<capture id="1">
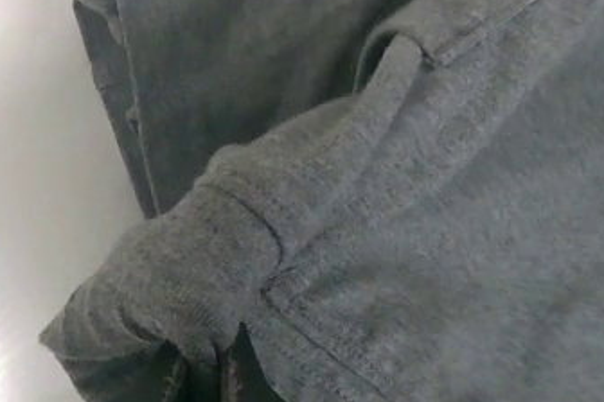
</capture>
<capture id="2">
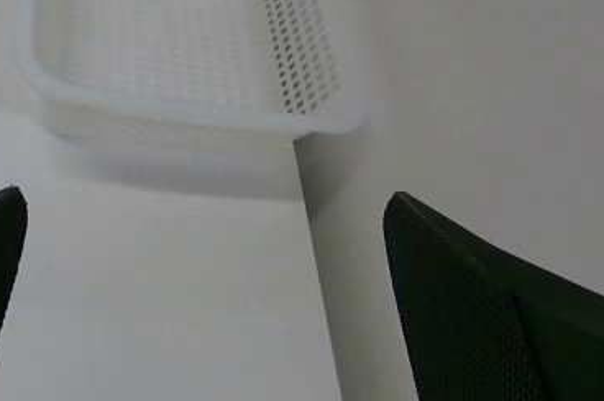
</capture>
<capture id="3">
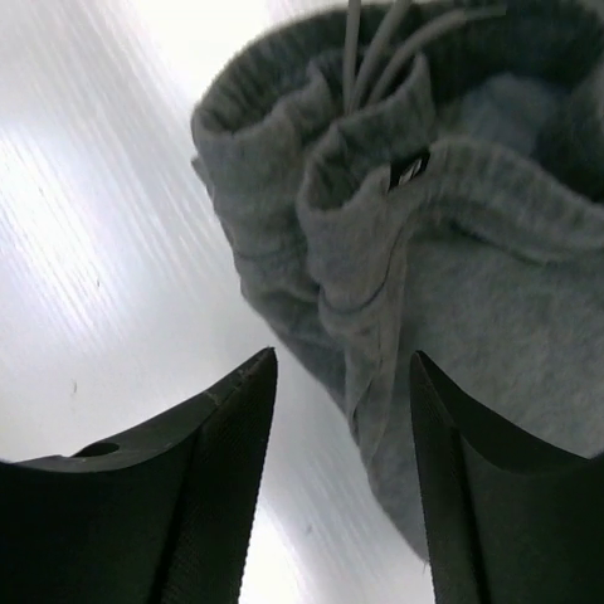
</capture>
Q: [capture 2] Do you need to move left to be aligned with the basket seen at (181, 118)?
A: yes
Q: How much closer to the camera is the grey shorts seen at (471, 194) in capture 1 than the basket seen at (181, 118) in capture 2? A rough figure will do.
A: 213 millimeters
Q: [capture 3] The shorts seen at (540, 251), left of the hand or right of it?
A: right
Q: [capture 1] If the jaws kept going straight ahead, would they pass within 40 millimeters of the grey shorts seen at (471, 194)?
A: no
